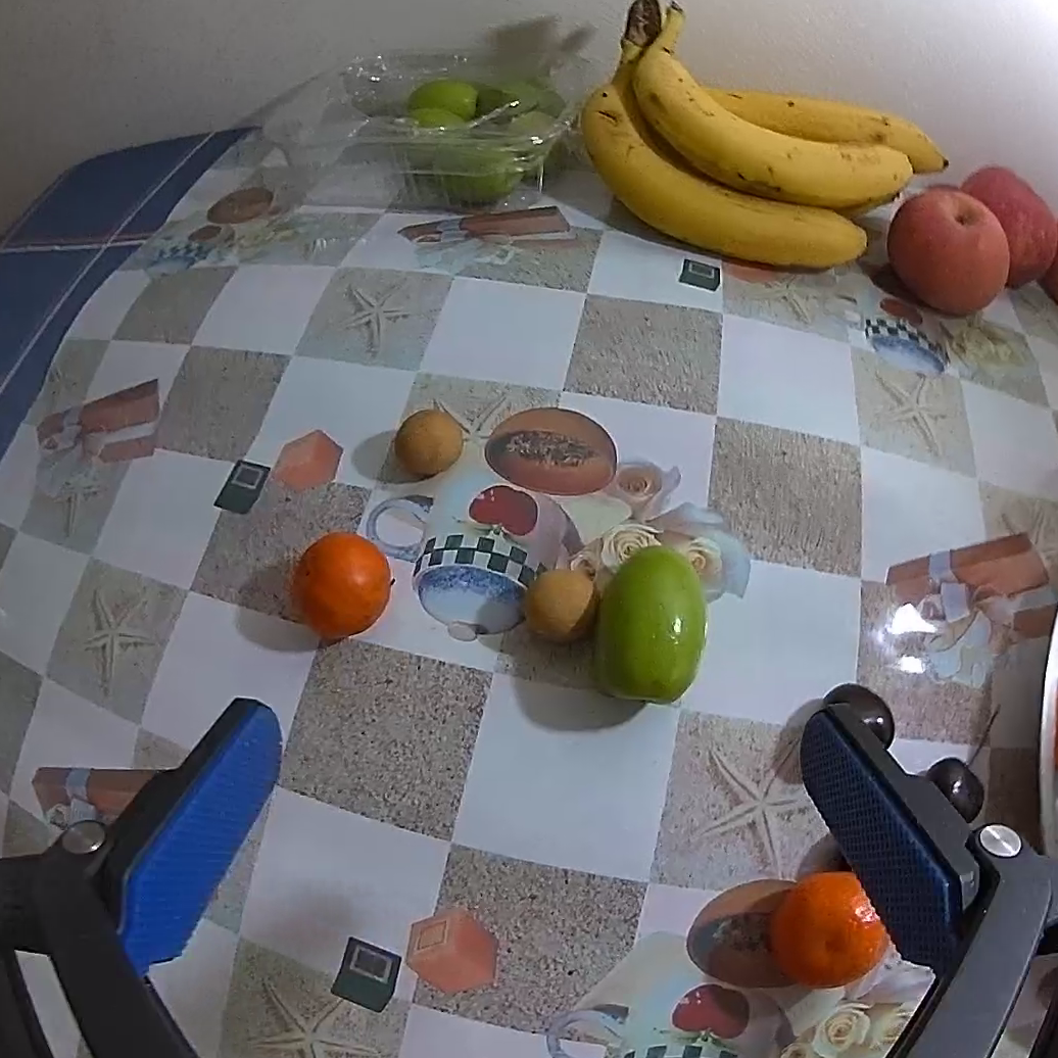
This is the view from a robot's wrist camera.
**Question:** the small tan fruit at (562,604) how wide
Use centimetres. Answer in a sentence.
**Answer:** The width across the small tan fruit at (562,604) works out to 2.4 cm.

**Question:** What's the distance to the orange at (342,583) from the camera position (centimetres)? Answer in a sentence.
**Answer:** The camera sees the orange at (342,583) at a depth of 20.1 cm.

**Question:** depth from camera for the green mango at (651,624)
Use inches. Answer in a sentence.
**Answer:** Relative to the camera, the green mango at (651,624) sits at a depth of 7.4 in.

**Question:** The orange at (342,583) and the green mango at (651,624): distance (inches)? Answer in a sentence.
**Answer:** A straight line from the orange at (342,583) to the green mango at (651,624) would be 4.0 in long.

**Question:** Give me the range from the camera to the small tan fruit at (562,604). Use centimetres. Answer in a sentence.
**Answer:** The small tan fruit at (562,604) is at a depth of 20.4 cm.

